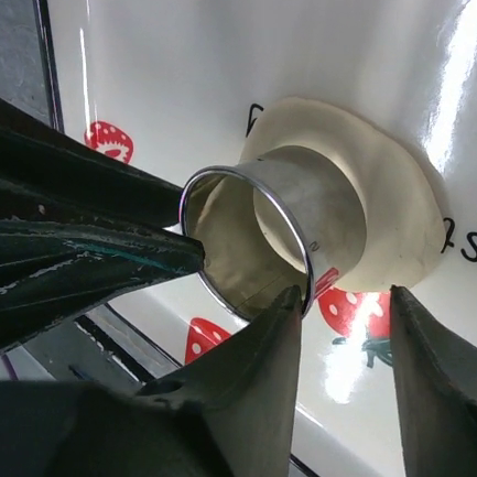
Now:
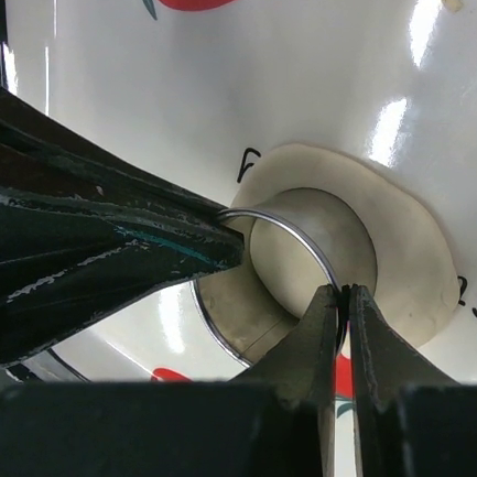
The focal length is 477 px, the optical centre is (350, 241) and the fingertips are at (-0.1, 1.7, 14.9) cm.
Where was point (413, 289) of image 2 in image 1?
[401, 232]
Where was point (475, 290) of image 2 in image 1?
[462, 231]
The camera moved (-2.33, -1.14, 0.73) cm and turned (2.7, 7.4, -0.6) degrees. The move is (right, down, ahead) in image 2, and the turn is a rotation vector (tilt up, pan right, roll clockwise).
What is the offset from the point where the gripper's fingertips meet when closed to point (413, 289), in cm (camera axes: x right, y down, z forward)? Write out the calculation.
In image 1: (401, 232)
Lens distortion: small
Corrected for the turn = (401, 232) rotated by (-2.7, -7.4, 0.6) degrees = (339, 255)
Parallax in x = 339 - 413 = -74 px
Pixels from centre = 339 - 350 = -11 px
Depth = (focal length * move right - pixels from centre * move ahead) / parallax = (477 * (-2.33) - (-11) * 0.73) / (-74) = (-1111.41 - (-8.03)) / (-74) = -1103.38 / (-74) = 14.9 cm
Right of the camera = (x - centre x) * depth / focal length = (413 - 350) * 14.9 / 477 = 2.0 cm
Down from the camera = (y - centre y) * depth / focal length = (289 - 241) * 14.9 / 477 = 1.5 cm
Offset = (right, down, depth) - fingertips = (2.0, 1.5, 14.9) - (-0.1, 1.7, 14.9) = (2.1, -0.2, 0.0) cm
Between the fingers? maybe
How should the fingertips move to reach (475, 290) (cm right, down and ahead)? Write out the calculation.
In image 1: (462, 231)
Lens distortion: small
Corrected for the turn = (462, 231) rotated by (-2.7, -7.4, 0.6) degrees = (399, 254)
Parallax in x = 399 - 475 = -76 px
Pixels from centre = 399 - 350 = 49 px
Depth = (focal length * move right - pixels from centre * move ahead) / parallax = (477 * (-2.33) - 49 * 0.73) / (-76) = (-1111.41 - 35.77) / (-76) = -1147.18 / (-76) = 15.1 cm
Right of the camera = (x - centre x) * depth / focal length = (475 - 350) * 15.1 / 477 = 4.0 cm
Down from the camera = (y - centre y) * depth / focal length = (290 - 241) * 15.1 / 477 = 1.6 cm
Offset = (right, down, depth) - fingertips = (4.0, 1.6, 15.1) - (-0.1, 1.7, 14.9) = (4.1, -0.1, 0.2) cm
Between the fingers? maybe
